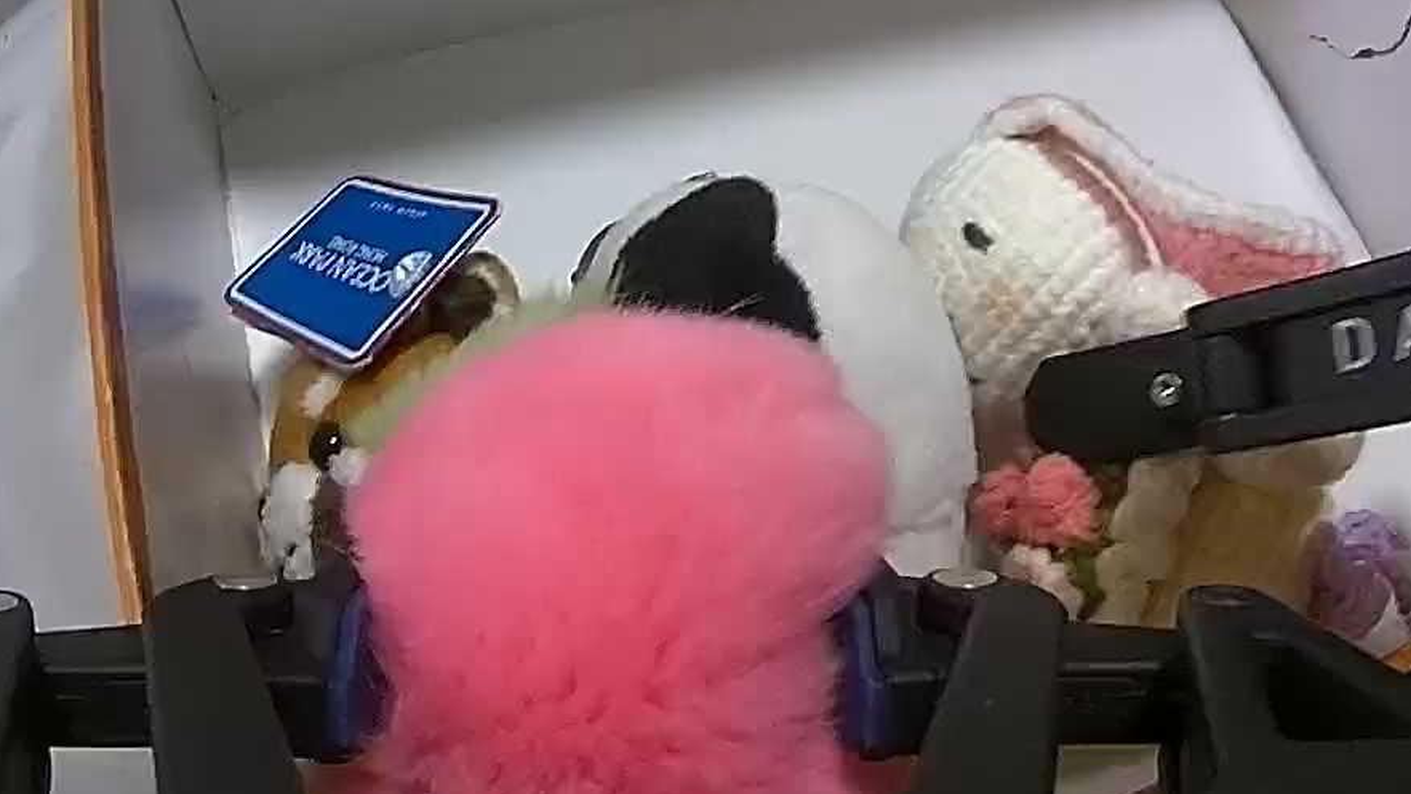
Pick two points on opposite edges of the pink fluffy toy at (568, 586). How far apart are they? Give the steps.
True size ≈ 4.8 cm
Endpoints: (366, 585), (856, 589)
Size in pixels = √((856 − 366)² + (589 − 585)²) = 490 px
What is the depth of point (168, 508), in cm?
15.2
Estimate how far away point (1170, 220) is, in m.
0.207
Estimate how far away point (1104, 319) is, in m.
0.201
